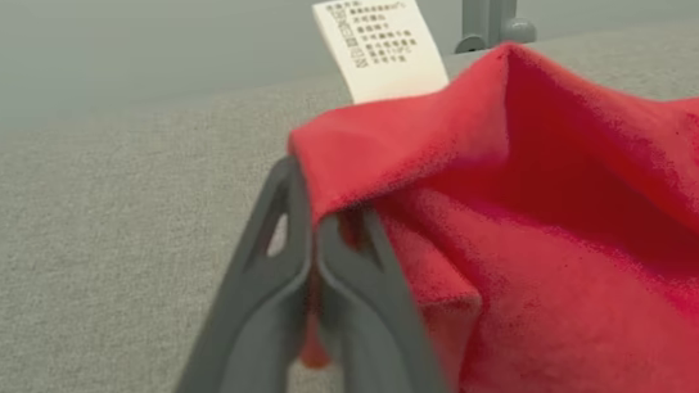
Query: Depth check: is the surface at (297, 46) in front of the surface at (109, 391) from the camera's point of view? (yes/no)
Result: no
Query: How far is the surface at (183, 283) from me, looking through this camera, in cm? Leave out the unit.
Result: 24.1
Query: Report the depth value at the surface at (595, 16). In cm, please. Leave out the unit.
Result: 72.3
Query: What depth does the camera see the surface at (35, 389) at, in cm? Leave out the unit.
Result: 20.9
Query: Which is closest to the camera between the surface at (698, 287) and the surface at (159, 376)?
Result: surface at (698, 287)
